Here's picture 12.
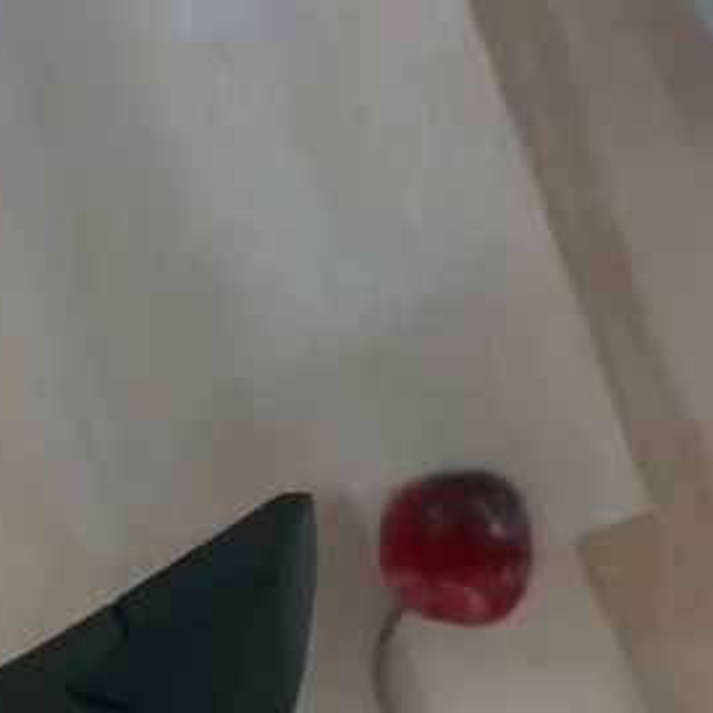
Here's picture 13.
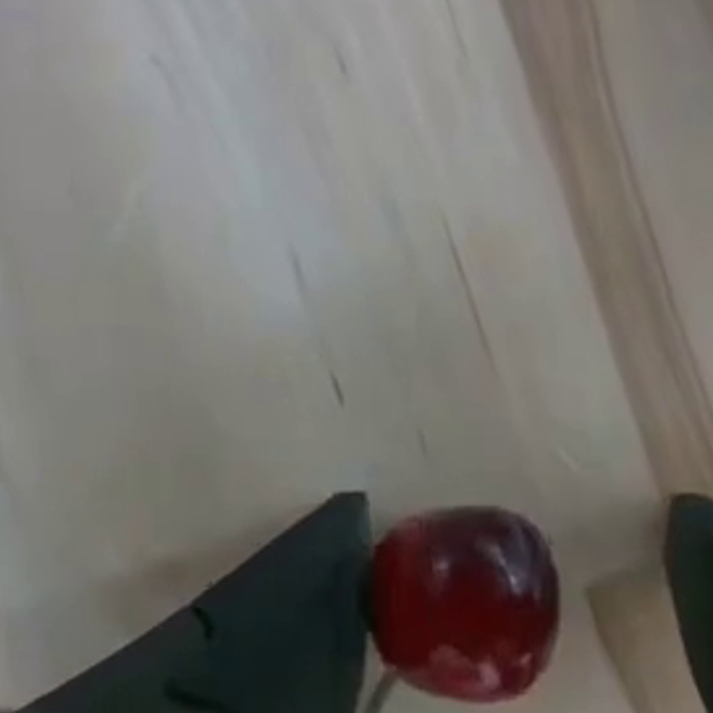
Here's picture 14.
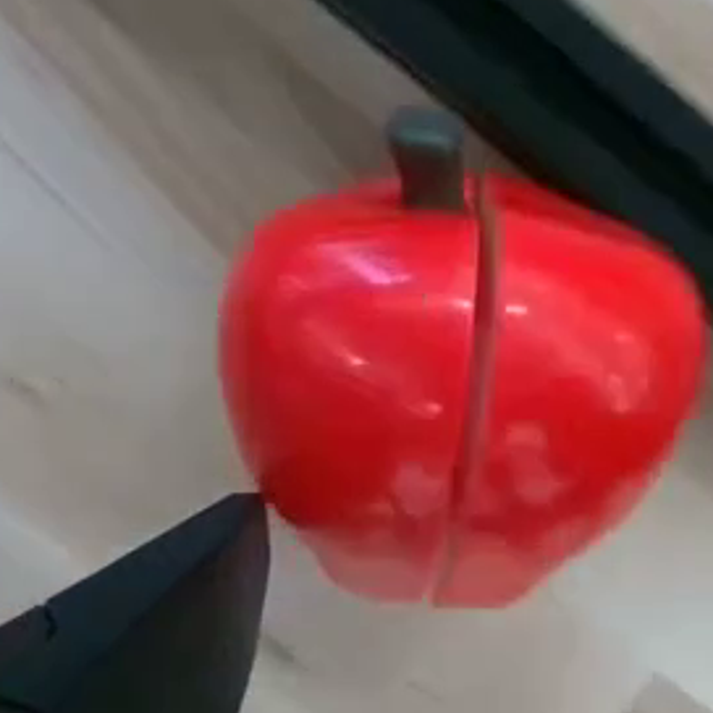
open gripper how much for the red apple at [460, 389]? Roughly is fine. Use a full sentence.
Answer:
The red apple at [460, 389] is roughly 6 cm across.
